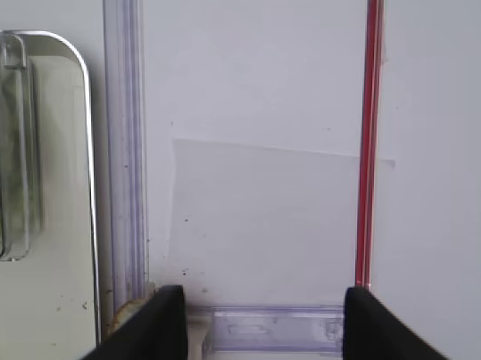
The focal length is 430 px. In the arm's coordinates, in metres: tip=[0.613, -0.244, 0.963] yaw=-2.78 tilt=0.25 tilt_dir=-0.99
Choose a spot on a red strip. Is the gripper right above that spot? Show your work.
Red strip: at (373, 49)
Where the gripper would land: (278, 209)
Gap right in the image ≈ 0.063 m
Gap up in the image ≈ 0.110 m
Image right, in the arm's axes = (cos(yaw), sin(yaw)) = (cos(-2.78), sin(-2.78)) = (-0.935, -0.354)
Image up, in the arm's axes = (-sin(yaw), cos(yaw)) = (0.354, -0.935)
Move = gap right × image right + gap up × image up = 0.063 × (-0.935, -0.354) + 0.110 × (0.354, -0.935) = (-0.020, -0.125) m
New position = tip + move = (0.613, -0.244) + (-0.020, -0.125) = (0.593, -0.369) m
Length of the move = √((-0.020)² + (-0.125)²) = 0.127 m
Lined up (within 0.02 m)? 0.127 ≥ 0.02, so no
